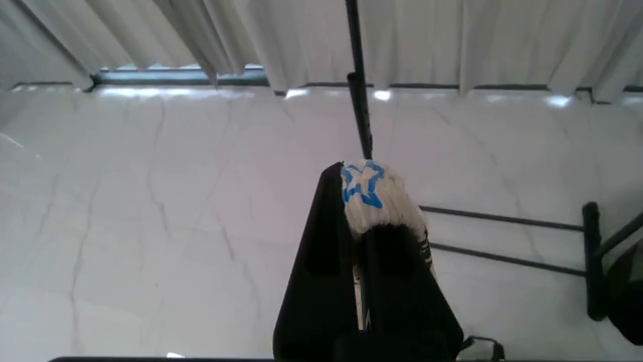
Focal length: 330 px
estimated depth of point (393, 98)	5 feet
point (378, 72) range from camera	5 feet
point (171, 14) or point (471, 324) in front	Point (471, 324)
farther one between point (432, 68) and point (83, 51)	Point (83, 51)
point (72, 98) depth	7 feet
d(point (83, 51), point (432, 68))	7 feet
